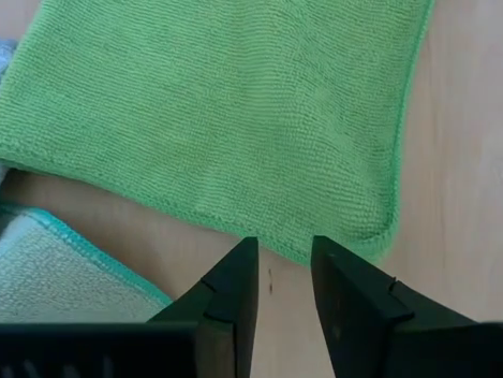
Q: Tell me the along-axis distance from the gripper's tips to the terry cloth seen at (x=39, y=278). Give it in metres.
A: around 0.022 metres
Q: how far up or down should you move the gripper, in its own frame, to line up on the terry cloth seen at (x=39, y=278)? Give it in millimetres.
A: down by 23 millimetres
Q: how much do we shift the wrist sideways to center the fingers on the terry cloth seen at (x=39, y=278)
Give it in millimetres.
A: left by 96 millimetres
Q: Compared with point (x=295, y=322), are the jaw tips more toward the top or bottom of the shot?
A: top
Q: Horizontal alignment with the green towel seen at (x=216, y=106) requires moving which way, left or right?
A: left
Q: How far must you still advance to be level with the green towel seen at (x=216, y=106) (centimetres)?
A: around 8.1 centimetres
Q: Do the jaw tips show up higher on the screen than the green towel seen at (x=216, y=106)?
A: no
